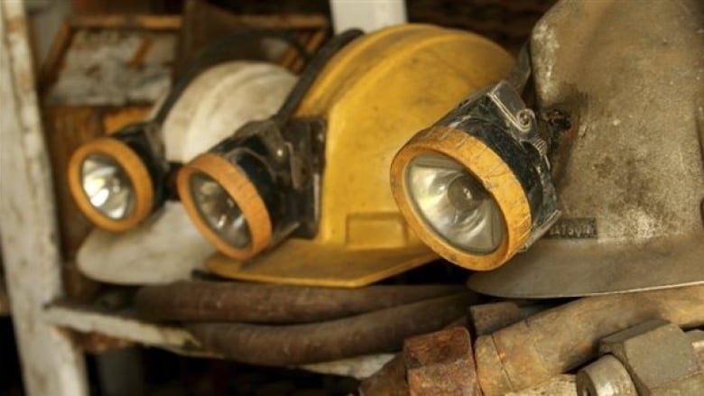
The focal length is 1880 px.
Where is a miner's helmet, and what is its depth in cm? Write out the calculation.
Position in the image: (335, 160)
Edge pixels: (218, 273), (467, 32)
Span in pixels = √((467 - 218)² + (273 - 32)²) = 347 px
Actual span ≈ 22.2 cm
Distance = focal length × actual span / span in pixels = 1880 × 22.2 / 347 = 120.3 cm
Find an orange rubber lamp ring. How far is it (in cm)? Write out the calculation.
Position in the image: (485, 175)
Edge pixels: (412, 137), (517, 251)
Span in pixels = √((517 - 412)² + (251 - 137)²) = 155 px
Actual span ≈ 7.6 cm
Distance = focal length × actual span / span in pixels = 1880 × 7.6 / 155 = 92.2 cm
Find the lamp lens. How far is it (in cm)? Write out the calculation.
Position in the image: (455, 204)
Edge pixels: (412, 160), (496, 247)
Span in pixels = √((496 - 412)² + (247 - 160)²) = 121 px
Actual span ≈ 6.3 cm
Distance = focal length × actual span / span in pixels = 1880 × 6.3 / 121 = 97.9 cm
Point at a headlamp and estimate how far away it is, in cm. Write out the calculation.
Position in the image: (477, 180)
Edge pixels: (456, 262), (504, 81)
Span in pixels = √((504 - 456)² + (262 - 81)²) = 187 px
Actual span ≈ 9.4 cm
Distance = focal length × actual span / span in pixels = 1880 × 9.4 / 187 = 94.5 cm
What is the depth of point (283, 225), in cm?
120.0
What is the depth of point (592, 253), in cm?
97.0
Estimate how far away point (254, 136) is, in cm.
117.5
